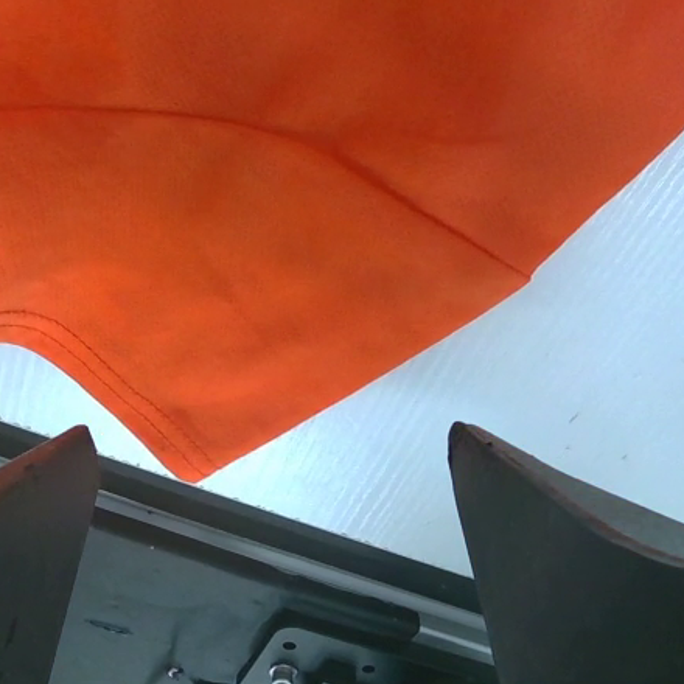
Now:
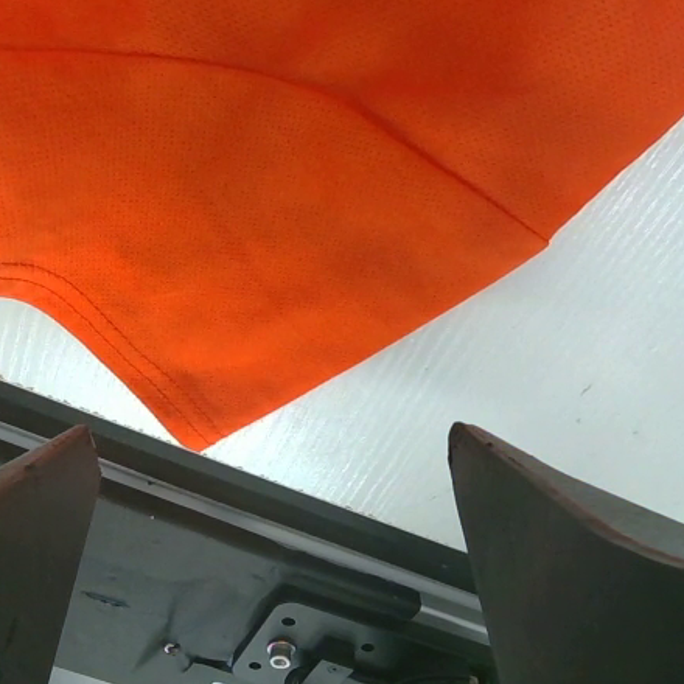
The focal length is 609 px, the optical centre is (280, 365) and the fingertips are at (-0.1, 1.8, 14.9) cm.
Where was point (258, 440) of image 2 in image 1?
[253, 472]
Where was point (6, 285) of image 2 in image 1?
[0, 331]
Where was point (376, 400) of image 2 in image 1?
[368, 430]
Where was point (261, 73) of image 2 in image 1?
[242, 125]
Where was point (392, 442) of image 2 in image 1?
[385, 470]
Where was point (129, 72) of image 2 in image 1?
[112, 127]
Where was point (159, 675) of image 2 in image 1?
out of view
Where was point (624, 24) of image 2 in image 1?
[593, 73]
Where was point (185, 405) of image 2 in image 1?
[180, 439]
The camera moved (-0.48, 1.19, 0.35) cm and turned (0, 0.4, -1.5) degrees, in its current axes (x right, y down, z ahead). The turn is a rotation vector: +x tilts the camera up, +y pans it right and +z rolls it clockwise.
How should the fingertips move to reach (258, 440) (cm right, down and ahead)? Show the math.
In image 1: (253, 472)
Lens distortion: small
With the camera's turn undone = (253, 472) rotated by (0, -0.4, 1.5) degrees = (246, 471)
Shift in y = 471 - 440 = 31 px
Pixels from centre = 471 - 365 = 106 px
Depth = (focal length * move down - pixels from centre * move ahead) / shift = (609 * 1.19 - 106 * 0.35) / 31 = (724.71 - 37.1) / 31 = 687.61 / 31 = 22.2 cm
Right of the camera = (x - centre x) * depth / focal length = (258 - 280) * 22.2 / 609 = -0.8 cm
Down from the camera = (y - centre y) * depth / focal length = (440 - 365) * 22.2 / 609 = 2.7 cm
From the fingertips = (right, down, depth) - fingertips = (-0.8, 2.7, 22.2) - (-0.1, 1.8, 14.9) = (-0.7, 0.9, 7.3) cm
Would closing now pinch that exact spot? no
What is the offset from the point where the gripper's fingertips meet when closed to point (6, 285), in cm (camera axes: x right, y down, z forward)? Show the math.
In image 1: (0, 331)
Lens distortion: small
With the camera's turn undone = (0, 331) rotated by (0, -0.4, 1.5) degrees = (-4, 323)
Shift in y = 323 - 285 = 38 px
Pixels from centre = 323 - 365 = -42 px
Depth = (focal length * move down - pixels from centre * move ahead) / shift = (609 * 1.19 - (-42) * 0.35) / 38 = (724.71 - (-14.7)) / 38 = 739.41 / 38 = 19.5 cm
Right of the camera = (x - centre x) * depth / focal length = (6 - 280) * 19.5 / 609 = -8.8 cm
Down from the camera = (y - centre y) * depth / focal length = (285 - 365) * 19.5 / 609 = -2.6 cm
From the fingertips = (right, down, depth) - fingertips = (-8.8, -2.6, 19.5) - (-0.1, 1.8, 14.9) = (-8.7, -4.4, 4.6) cm
Would closing now pinch that exact spot? no
